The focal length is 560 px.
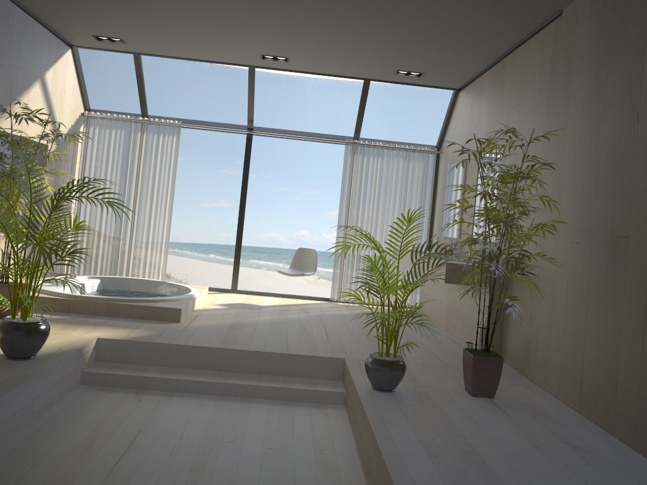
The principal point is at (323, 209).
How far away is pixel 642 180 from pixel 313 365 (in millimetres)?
2530

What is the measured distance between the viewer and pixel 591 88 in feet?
12.0

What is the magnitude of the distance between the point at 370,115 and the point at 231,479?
50.8 ft

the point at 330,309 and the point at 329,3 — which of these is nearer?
the point at 329,3

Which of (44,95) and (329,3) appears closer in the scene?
(329,3)

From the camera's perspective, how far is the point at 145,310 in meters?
4.93

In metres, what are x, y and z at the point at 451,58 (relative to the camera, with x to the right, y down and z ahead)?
(1.27, -1.50, 5.56)

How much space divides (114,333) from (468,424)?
272 cm

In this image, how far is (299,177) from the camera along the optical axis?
17.5 meters

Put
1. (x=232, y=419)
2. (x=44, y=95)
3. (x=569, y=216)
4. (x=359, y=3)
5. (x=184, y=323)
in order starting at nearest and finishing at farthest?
(x=232, y=419) → (x=569, y=216) → (x=359, y=3) → (x=184, y=323) → (x=44, y=95)

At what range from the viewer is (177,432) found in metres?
3.18

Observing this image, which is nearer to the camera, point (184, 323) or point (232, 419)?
point (232, 419)

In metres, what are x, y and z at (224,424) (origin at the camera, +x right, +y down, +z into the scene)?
(-0.60, 1.30, 3.38)

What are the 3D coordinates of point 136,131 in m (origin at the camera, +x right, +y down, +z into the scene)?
(-2.35, -0.98, 7.00)

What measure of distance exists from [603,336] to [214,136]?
1505 cm

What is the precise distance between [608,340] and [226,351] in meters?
2.56

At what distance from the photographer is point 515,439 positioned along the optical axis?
2842 millimetres

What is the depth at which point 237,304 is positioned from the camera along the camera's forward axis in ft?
20.7

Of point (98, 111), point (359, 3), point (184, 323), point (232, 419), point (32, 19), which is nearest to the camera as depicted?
point (232, 419)

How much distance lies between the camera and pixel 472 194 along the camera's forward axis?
230 inches

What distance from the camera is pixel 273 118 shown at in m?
17.5

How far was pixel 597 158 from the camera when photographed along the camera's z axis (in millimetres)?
3486

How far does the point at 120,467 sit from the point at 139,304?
93.6 inches
